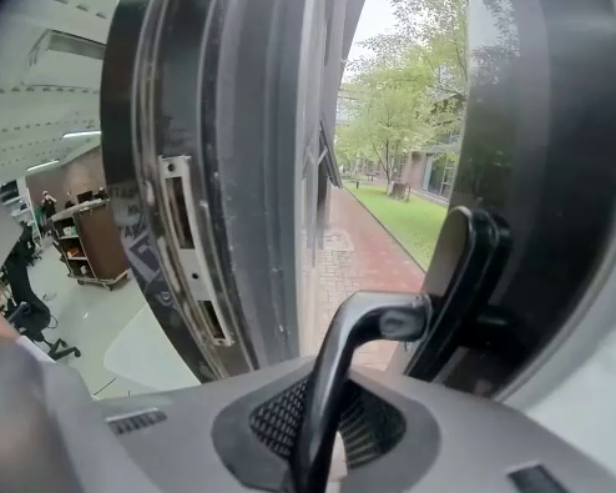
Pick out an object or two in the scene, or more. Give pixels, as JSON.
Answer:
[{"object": "dark handle", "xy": [359, 333]}]

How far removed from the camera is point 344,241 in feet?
10.333

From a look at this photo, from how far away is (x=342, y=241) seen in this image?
314.5 centimetres

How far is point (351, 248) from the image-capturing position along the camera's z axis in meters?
2.918

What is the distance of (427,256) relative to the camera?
2673mm
